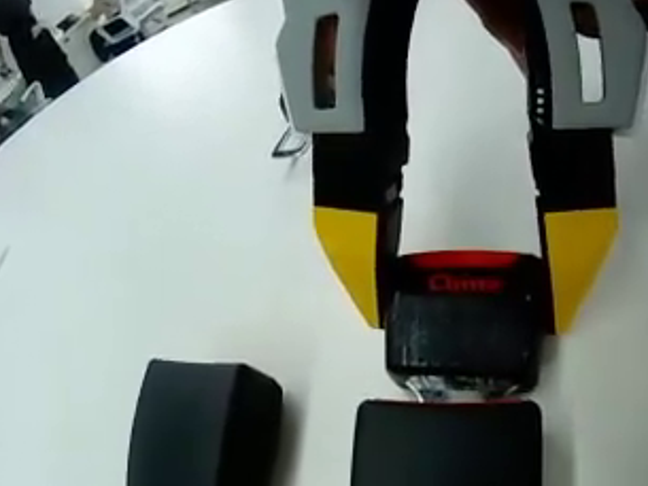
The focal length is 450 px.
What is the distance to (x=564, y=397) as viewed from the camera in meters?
0.12

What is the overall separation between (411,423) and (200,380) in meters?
0.07

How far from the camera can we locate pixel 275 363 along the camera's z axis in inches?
6.69

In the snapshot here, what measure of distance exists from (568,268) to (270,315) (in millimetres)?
118

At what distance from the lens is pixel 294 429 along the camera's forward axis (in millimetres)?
150

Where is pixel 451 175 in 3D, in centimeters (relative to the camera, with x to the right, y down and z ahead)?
(5.6, -3.2, 19.8)

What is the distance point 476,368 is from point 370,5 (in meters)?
0.11

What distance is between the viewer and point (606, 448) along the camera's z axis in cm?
10.5

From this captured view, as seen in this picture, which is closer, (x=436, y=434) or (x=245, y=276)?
(x=436, y=434)

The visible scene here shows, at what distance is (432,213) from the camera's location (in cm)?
18.7

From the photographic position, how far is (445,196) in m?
0.19

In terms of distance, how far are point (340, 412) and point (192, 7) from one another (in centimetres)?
426.0

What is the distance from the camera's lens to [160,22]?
139.79 inches

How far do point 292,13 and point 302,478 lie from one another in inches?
5.76

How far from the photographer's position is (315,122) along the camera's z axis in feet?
0.42

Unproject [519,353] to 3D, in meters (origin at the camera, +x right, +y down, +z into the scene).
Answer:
(0.056, 0.031, 0.117)

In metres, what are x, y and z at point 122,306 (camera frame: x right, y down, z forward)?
(-0.113, 0.029, 0.231)

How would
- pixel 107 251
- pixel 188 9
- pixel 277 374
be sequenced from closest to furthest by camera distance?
pixel 277 374 < pixel 107 251 < pixel 188 9

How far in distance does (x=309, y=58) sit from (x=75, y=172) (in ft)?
1.18

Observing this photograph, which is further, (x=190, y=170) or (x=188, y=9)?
(x=188, y=9)

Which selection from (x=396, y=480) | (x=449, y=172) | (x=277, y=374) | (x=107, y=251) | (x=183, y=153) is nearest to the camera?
(x=396, y=480)

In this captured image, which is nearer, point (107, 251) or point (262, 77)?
point (107, 251)

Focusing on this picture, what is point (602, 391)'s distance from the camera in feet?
0.38
